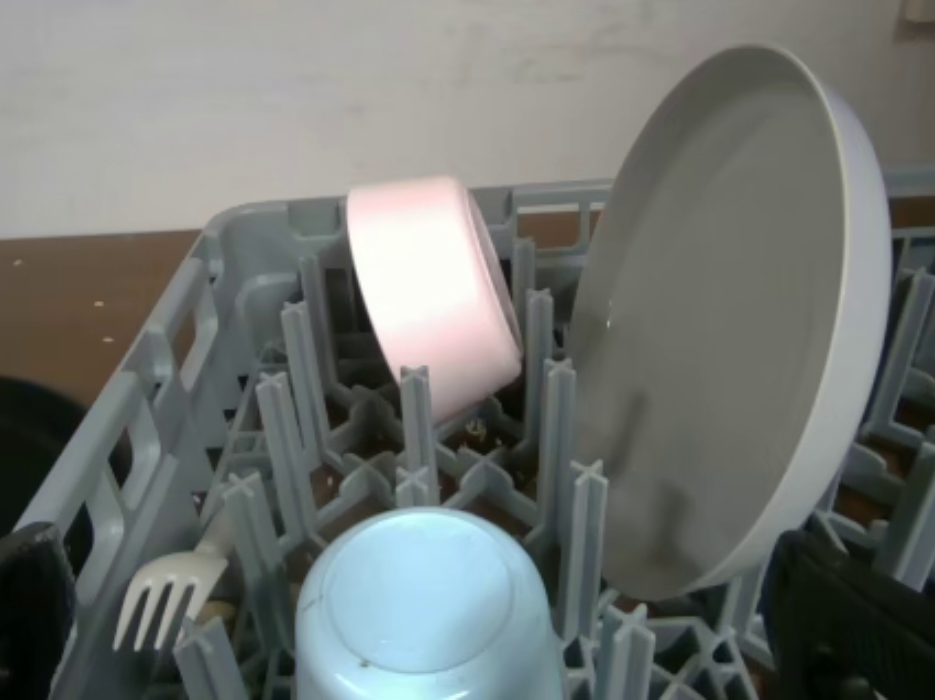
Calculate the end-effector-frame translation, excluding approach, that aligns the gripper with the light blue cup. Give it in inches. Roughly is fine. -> 0 to the right, then 2 down
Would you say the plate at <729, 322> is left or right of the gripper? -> right
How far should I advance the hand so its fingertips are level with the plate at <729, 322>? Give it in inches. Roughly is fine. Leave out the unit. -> 6
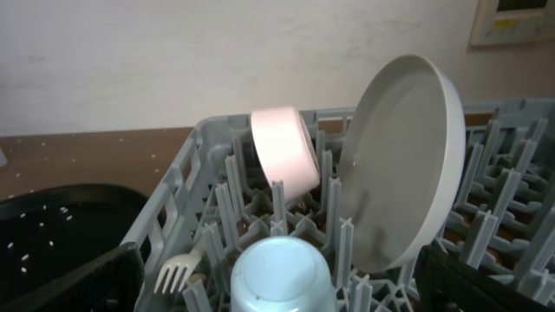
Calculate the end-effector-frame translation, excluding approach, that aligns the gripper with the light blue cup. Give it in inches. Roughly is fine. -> 0 to the right, then 2 down
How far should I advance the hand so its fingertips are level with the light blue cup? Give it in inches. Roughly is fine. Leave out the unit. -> 2
